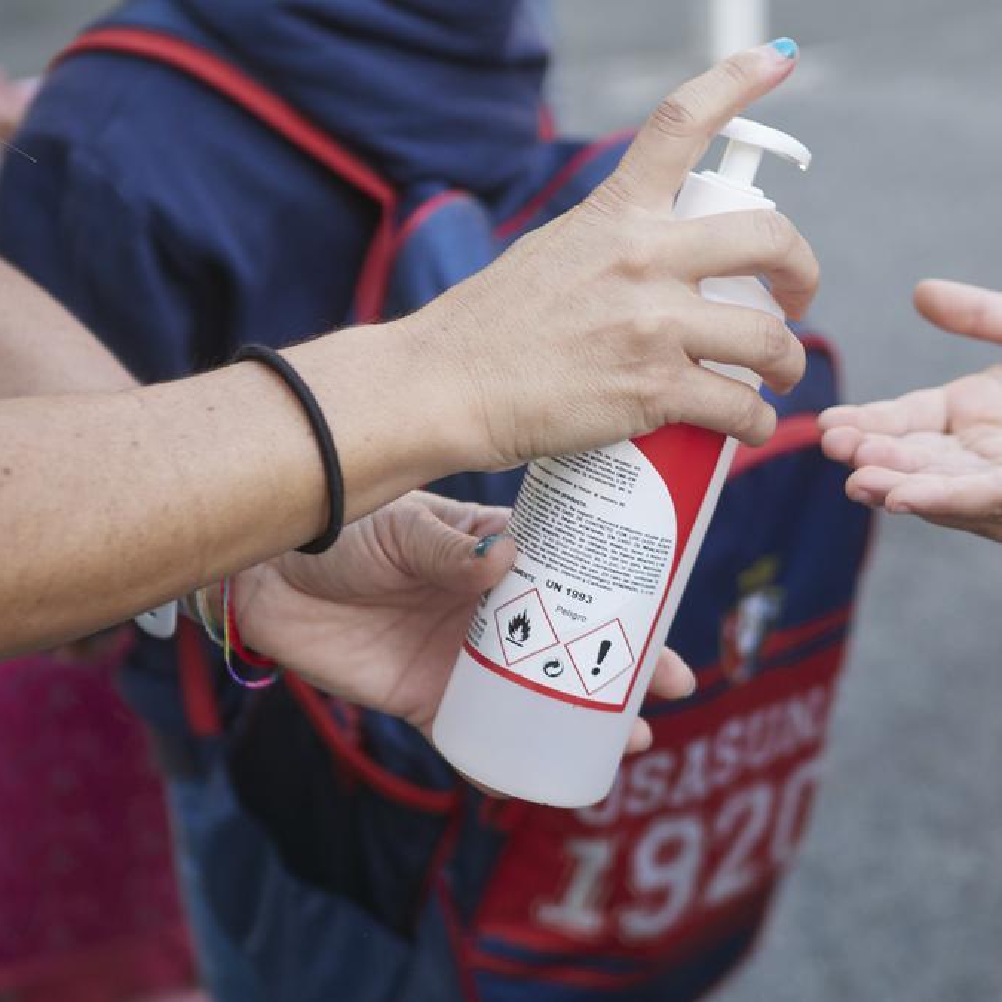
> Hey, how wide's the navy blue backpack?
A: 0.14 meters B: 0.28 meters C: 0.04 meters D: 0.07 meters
B
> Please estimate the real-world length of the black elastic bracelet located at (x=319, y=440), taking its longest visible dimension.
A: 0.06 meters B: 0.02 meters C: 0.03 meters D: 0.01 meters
A
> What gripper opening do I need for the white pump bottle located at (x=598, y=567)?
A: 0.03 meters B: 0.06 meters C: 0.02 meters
B
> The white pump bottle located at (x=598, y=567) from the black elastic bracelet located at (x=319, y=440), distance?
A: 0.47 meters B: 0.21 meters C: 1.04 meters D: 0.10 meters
D
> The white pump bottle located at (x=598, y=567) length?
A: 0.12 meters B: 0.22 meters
B
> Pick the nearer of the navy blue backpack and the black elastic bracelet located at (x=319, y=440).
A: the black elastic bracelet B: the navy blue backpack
A
